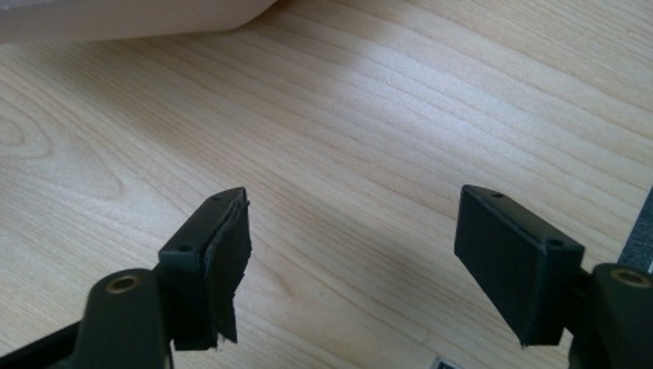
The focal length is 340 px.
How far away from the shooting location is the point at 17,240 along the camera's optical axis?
0.137 metres

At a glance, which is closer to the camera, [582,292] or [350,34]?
[582,292]

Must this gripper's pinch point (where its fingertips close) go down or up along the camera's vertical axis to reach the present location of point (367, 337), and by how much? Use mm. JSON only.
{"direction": "down", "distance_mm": 52}

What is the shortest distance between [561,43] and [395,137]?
0.080 metres

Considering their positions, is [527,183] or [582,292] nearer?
[582,292]

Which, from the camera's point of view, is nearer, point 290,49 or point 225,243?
point 225,243

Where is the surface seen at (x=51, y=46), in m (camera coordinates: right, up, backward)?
(-0.121, 0.061, -0.147)

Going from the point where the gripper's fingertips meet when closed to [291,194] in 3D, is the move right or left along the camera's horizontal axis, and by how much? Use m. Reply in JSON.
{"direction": "left", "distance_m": 0.022}

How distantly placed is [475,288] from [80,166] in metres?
0.167

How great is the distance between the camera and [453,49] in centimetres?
13.9

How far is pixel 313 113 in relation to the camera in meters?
0.138

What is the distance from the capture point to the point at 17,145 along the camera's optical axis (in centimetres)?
14.2

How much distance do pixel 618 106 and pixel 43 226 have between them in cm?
23.8

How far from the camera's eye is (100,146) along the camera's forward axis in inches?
5.52

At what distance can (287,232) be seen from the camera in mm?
133

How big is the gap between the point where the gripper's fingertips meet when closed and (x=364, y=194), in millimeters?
22

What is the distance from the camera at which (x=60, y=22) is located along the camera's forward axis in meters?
0.076

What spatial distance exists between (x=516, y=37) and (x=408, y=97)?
2.05 inches

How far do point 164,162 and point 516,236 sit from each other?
129mm

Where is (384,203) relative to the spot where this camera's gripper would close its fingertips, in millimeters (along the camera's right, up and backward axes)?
(14, -1, -20)

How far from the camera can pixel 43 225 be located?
0.137m

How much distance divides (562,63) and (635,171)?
5.1 cm

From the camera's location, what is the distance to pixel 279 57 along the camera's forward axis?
14.2cm

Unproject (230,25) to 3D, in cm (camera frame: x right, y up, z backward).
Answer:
(-3.7, 6.2, -13.0)

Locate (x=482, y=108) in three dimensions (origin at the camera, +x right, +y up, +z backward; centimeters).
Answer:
(6.4, 3.1, -13.5)
